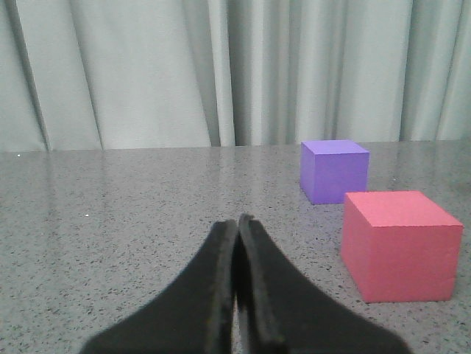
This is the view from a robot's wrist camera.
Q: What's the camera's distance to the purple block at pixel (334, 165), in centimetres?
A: 39.7cm
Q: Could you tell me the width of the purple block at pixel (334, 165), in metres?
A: 0.081m
